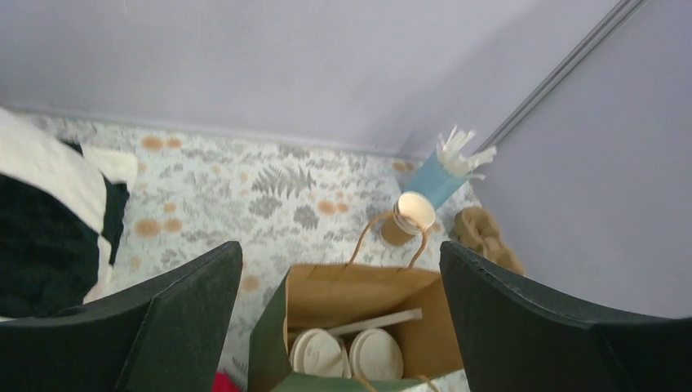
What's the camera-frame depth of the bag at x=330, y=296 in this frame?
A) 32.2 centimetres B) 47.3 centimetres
B
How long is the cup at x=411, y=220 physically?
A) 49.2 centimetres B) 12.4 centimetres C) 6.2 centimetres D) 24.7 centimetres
B
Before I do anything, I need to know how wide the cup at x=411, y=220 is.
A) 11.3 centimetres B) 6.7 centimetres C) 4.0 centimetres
B
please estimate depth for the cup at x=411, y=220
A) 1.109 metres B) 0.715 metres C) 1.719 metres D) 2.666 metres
B
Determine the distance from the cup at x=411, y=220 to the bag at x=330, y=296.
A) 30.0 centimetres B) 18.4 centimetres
A
